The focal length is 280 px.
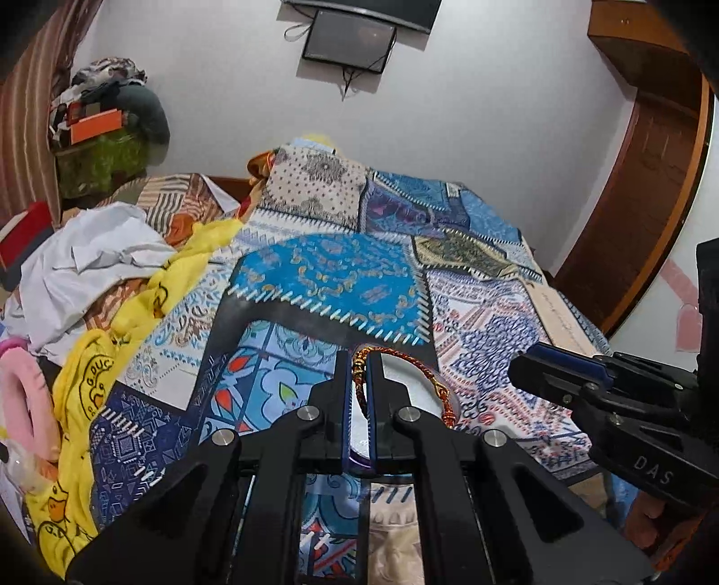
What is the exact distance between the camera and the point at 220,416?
0.169m

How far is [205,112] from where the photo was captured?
3.487 ft

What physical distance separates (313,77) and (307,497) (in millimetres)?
1506

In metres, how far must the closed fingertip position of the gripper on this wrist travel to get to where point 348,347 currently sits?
0.121

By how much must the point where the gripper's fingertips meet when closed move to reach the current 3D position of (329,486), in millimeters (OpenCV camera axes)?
(-20, 97, 20)

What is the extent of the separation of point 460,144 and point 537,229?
945 millimetres

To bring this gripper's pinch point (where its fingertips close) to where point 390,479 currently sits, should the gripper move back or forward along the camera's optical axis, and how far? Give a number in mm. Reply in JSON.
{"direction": "forward", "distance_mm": 31}

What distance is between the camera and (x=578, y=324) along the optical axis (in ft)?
1.263

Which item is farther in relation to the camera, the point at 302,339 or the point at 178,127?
the point at 178,127

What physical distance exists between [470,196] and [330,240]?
2.158ft

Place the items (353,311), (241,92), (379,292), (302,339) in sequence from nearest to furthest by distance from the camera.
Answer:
1. (302,339)
2. (353,311)
3. (379,292)
4. (241,92)

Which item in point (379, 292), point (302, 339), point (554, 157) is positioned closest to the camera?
point (302, 339)

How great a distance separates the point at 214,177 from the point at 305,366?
33.34 inches

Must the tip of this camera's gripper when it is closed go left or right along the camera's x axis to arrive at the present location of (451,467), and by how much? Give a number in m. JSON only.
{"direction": "right", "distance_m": 0.022}

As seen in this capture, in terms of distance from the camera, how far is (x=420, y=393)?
19.8 cm

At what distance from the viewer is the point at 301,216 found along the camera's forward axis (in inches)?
21.34

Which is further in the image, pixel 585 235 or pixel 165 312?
pixel 585 235

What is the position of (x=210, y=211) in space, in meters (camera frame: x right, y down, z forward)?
(-0.488, -0.256, 0.777)

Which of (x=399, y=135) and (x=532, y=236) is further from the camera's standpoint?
(x=532, y=236)

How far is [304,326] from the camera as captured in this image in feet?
0.814

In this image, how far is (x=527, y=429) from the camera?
6.82 inches

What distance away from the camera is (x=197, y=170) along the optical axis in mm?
1265

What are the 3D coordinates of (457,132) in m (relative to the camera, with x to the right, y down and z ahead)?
(0.542, -0.881, 1.292)

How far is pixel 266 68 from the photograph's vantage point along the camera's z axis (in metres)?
0.978

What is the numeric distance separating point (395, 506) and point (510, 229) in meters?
0.844

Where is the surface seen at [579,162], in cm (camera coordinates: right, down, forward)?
(159.5, -93.1, 137.1)

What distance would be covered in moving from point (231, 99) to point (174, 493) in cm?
156.7
